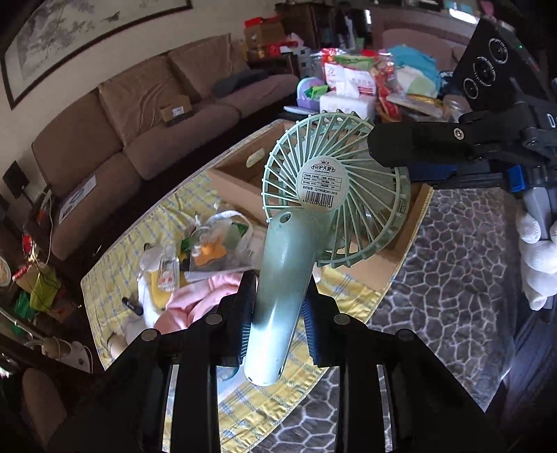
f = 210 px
Query: Point x=211, y=55 — depth?
Result: ~1210 mm
Query: Let me check the distance from point x=114, y=113 to point x=312, y=75.
Result: ~1841 mm
Query: Where along the depth axis is point x=114, y=113, counting from the camera?
Result: ~929 mm
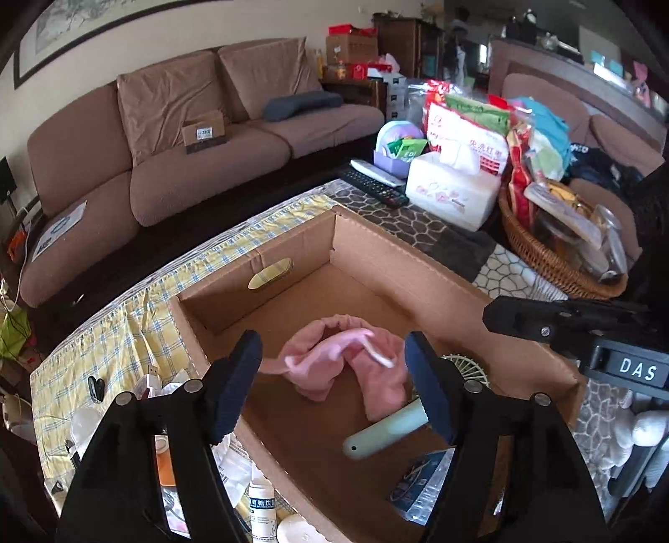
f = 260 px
Query: Point x=542, y=375 — depth?
Result: ~174 mm
Query: Let me check the distance from point x=297, y=475 to point x=519, y=345.
Result: ~220 mm
Query: Where along the depth axis is point x=519, y=345, counting from the camera?
Result: ~189 mm
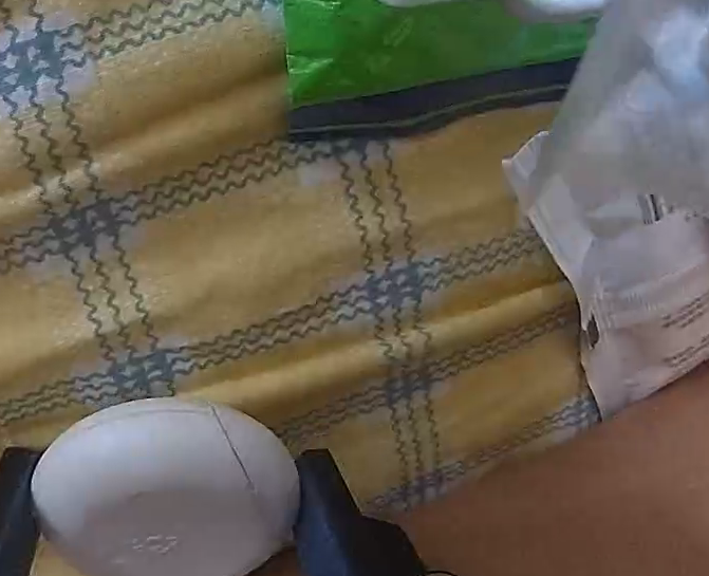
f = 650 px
Query: Point x=68, y=546 — depth?
Result: ~99 mm
Query: Let me check the distance from point x=246, y=344 to point x=140, y=485.
Result: ~30 mm
Query: Where along the depth axis is point x=246, y=344, counting from the camera?
Result: ~109 mm
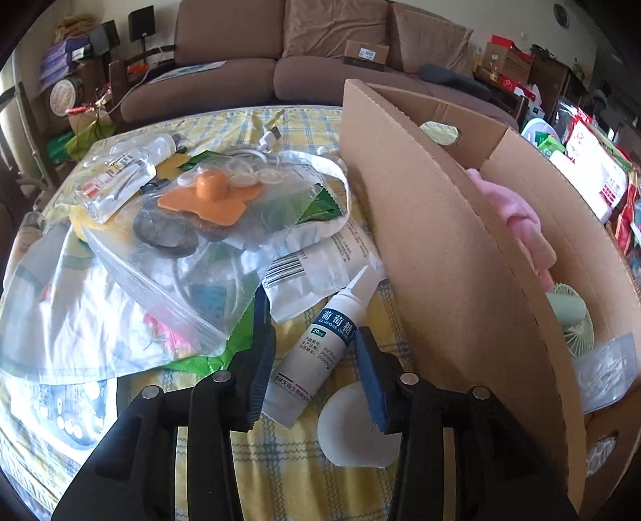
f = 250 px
Query: Point x=273, y=403 — depth?
Result: ~97 mm
Query: Let me check the distance from point x=321, y=203 to point x=121, y=317.
Result: ~145 mm
Query: Where along the depth axis is point x=439, y=267, counting from the camera?
Result: ~97 mm
